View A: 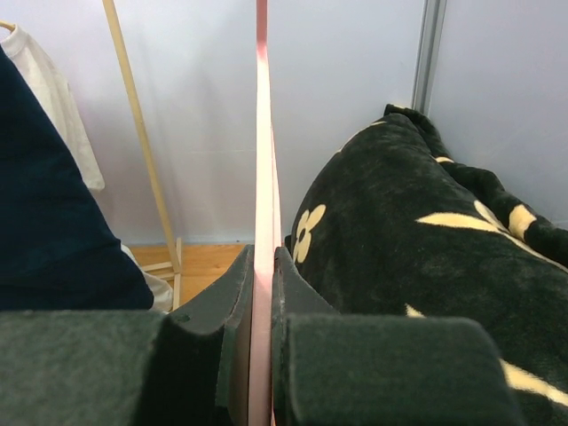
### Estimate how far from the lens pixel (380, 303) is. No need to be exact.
307 mm

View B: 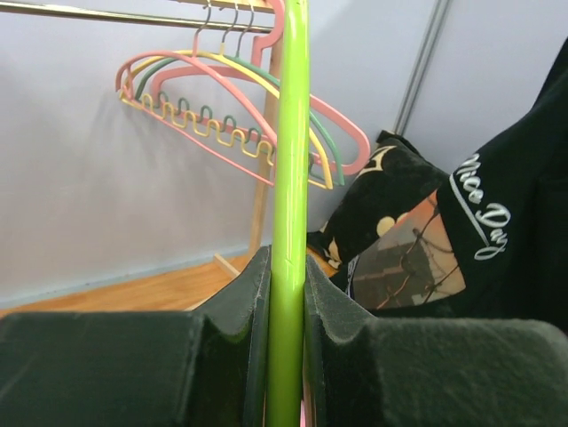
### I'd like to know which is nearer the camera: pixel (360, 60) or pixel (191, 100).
Pixel (191, 100)

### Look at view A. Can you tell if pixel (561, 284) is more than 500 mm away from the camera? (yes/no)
No

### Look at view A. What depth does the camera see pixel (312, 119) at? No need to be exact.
759 mm

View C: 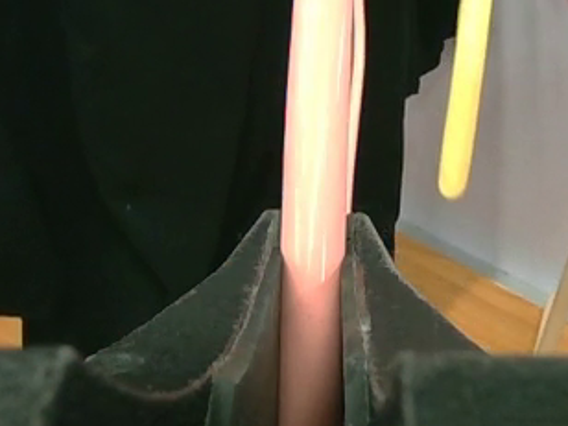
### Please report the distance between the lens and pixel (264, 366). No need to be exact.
96 mm

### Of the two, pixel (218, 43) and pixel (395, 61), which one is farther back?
Pixel (395, 61)

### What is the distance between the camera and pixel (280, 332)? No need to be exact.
113 mm

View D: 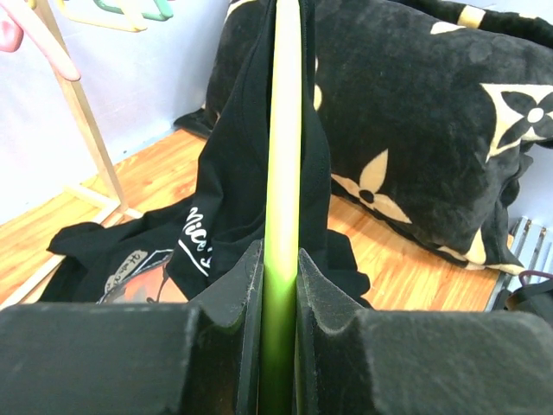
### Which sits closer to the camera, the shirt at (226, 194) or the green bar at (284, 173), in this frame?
The green bar

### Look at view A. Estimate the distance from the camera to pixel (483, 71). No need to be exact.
511 mm

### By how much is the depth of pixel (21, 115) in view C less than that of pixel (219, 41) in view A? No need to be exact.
276 mm

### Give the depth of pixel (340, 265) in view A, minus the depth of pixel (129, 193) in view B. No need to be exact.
-333 mm

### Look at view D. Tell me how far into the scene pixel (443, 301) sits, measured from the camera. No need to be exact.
556 mm

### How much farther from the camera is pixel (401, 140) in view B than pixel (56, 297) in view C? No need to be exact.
537 mm

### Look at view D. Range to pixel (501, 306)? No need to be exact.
555 mm

